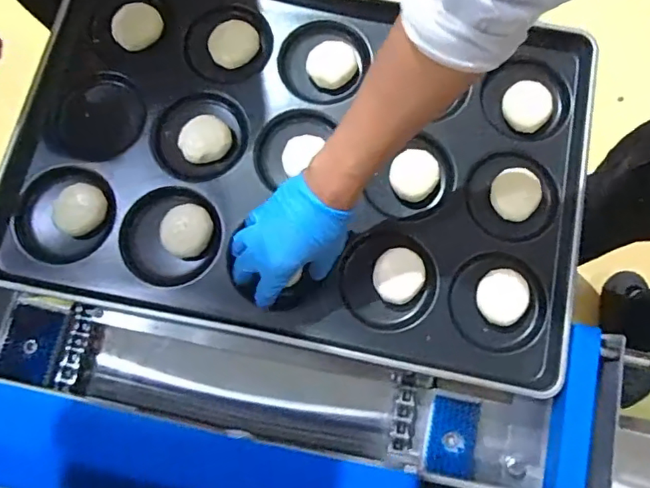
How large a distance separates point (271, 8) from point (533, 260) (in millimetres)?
417

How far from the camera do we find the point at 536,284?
543mm

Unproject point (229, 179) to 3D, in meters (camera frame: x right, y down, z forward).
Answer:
(-0.103, -0.072, 0.579)

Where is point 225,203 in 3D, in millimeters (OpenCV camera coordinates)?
(-107, -46, 576)

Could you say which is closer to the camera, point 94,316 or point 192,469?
point 192,469

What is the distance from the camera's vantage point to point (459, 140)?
0.57 m

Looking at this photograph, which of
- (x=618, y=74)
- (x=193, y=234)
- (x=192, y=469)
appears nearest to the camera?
(x=192, y=469)

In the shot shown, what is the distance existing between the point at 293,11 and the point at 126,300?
372 millimetres

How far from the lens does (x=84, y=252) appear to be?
0.58 m

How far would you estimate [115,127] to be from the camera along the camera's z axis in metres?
0.60

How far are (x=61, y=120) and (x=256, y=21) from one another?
0.25 meters

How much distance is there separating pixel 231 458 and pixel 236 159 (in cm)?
29.9

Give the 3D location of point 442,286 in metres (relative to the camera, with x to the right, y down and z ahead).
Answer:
(0.126, 0.045, 0.556)

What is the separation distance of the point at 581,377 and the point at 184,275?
41.3cm

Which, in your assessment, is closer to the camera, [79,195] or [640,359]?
[640,359]

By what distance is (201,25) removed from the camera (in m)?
0.61

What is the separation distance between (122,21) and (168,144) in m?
0.17

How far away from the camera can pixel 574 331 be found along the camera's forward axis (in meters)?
0.51

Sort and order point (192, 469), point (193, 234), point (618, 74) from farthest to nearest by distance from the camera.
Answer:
point (618, 74) → point (193, 234) → point (192, 469)

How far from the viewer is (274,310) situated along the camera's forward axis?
54.8 cm

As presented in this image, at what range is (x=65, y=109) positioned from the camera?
609mm

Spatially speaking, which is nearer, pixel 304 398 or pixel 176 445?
pixel 176 445

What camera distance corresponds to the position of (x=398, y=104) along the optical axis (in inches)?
15.54
